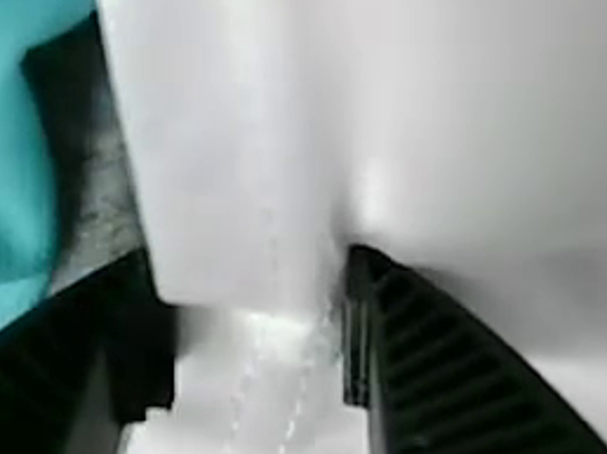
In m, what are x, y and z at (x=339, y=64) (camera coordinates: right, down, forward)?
(0.004, -0.016, 0.108)

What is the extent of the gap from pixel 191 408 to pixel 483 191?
0.047m

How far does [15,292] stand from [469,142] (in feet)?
0.180

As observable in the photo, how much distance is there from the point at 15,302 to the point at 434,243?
0.049m

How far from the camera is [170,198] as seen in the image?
0.117m

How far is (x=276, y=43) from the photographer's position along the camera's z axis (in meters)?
0.105

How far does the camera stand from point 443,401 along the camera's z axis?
101 mm

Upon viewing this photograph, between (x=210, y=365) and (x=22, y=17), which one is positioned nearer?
(x=22, y=17)

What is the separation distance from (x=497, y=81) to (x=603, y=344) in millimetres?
40

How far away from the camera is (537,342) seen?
0.433 ft

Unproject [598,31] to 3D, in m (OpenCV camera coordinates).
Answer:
(0.029, -0.019, 0.107)

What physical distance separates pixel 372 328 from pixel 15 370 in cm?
3.6

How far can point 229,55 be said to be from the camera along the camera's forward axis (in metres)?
0.105

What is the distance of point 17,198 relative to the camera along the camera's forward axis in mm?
117

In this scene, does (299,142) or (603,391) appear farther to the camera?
(603,391)

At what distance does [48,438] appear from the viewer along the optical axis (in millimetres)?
96

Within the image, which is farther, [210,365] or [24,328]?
[210,365]

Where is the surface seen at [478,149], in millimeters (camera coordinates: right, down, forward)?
(19, -8, 116)

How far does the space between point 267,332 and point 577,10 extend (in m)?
0.053

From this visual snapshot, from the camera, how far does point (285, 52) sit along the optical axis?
10.6cm

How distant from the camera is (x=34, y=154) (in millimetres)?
113
